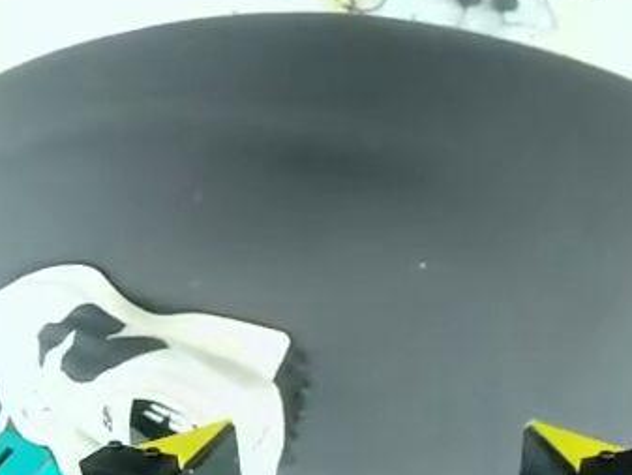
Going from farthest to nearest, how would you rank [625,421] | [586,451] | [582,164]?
[625,421] > [582,164] > [586,451]

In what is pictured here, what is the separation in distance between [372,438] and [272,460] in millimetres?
101

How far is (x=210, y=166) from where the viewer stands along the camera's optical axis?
0.779 ft

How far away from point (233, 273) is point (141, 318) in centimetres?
7.5

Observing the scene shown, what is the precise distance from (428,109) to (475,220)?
7.0 centimetres

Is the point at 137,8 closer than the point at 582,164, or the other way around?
the point at 582,164

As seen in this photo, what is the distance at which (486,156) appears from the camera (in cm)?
21.1

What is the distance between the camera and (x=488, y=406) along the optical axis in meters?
0.240

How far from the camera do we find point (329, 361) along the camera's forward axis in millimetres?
251

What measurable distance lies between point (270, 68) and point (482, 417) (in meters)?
0.272

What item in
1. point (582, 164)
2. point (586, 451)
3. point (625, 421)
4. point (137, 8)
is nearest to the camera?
point (586, 451)

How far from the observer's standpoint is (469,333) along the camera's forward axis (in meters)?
0.232

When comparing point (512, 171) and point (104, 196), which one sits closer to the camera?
point (512, 171)

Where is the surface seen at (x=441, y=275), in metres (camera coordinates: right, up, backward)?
(0.075, -0.022, -0.228)

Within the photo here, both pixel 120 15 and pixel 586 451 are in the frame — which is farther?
pixel 120 15

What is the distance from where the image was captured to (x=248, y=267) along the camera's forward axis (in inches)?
9.70

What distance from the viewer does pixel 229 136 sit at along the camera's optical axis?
0.232 meters

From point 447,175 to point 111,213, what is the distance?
0.735ft

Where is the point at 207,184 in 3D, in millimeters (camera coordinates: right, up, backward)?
(-68, 33, -240)

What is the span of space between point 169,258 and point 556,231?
24.9 cm

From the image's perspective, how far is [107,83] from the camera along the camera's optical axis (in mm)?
238

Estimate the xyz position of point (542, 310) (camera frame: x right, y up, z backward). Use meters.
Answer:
(0.145, -0.045, -0.222)

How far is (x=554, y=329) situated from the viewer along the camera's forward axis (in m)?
0.222
